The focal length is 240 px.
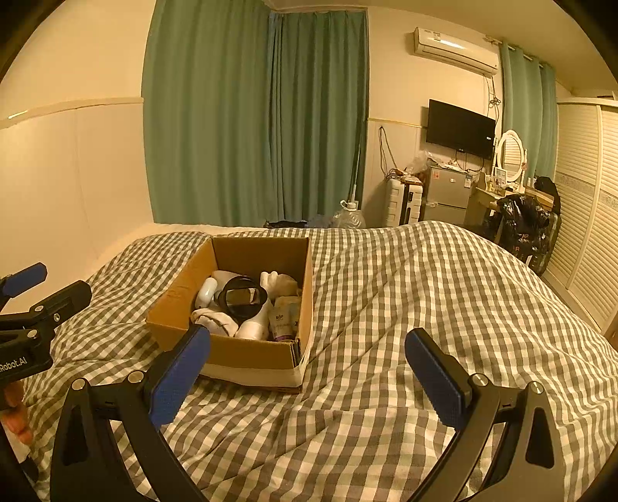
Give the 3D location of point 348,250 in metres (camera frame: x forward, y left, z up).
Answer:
(0.484, -0.083, 0.020)

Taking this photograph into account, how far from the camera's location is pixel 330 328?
34.6 centimetres

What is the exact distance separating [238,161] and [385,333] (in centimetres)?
164.6

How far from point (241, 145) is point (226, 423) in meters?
1.759

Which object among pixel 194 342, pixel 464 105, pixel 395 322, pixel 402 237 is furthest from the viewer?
pixel 464 105

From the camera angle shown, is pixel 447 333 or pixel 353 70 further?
pixel 353 70

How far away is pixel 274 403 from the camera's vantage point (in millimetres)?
243

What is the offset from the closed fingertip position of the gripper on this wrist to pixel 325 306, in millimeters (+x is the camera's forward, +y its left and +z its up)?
(257, -26, -40)

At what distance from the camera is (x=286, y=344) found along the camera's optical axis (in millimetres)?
202

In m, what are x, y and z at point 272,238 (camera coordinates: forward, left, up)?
(0.391, 0.060, 0.036)

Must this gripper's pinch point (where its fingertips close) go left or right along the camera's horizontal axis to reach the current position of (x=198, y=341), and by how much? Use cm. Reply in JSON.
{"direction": "left", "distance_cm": 4.8}

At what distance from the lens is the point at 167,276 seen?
1.409 feet

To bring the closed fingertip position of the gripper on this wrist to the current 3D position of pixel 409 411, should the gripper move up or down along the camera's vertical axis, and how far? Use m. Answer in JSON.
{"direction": "down", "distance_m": 0.089}

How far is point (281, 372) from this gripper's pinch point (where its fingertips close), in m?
0.130

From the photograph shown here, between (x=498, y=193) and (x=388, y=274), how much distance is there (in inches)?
82.57

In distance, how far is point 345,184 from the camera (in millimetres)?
2245

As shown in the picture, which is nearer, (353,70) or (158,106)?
(158,106)

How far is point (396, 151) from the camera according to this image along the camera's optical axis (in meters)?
1.942

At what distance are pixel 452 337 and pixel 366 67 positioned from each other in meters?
2.378

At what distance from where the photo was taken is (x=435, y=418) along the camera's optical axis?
0.464ft

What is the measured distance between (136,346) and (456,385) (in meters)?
0.362

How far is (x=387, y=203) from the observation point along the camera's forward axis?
6.157 feet

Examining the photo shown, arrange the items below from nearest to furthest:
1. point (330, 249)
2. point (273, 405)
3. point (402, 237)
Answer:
point (273, 405) < point (402, 237) < point (330, 249)

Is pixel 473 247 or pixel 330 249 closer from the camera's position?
pixel 473 247

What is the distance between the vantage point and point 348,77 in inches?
68.55

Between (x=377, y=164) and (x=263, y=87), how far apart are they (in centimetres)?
130.7

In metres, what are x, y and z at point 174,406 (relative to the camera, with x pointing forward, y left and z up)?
(0.063, 0.047, -0.052)
